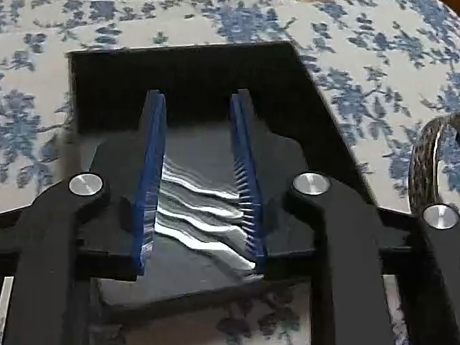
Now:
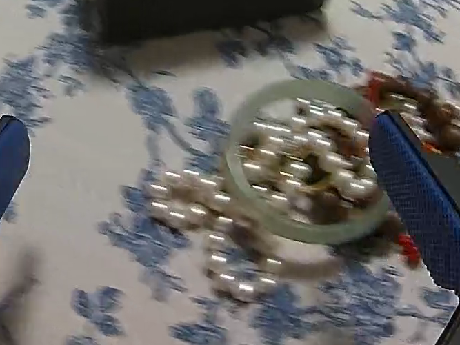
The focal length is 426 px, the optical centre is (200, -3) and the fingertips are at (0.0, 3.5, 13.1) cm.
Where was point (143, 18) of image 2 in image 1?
[145, 305]
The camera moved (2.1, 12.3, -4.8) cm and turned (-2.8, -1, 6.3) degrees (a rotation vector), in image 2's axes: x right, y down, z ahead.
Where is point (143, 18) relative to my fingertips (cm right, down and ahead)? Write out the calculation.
Same point in image 1: (145, 305)
Lens distortion: too large to triangulate
Depth by eye ≈ 20.1 cm
Right of the camera = (x - centre x) × depth / focal length = (143 - 200) × 20.1 / 426 = -2.7 cm
Down from the camera = (y - centre y) × depth / focal length = (18 - (-3)) × 20.1 / 426 = 1.0 cm
From the fingertips = (right, down, depth) - fingertips = (-2.7, 1.0, 20.1) - (0.0, 3.5, 13.1) = (-2.7, -2.5, 7.0) cm
Between the fingers? no
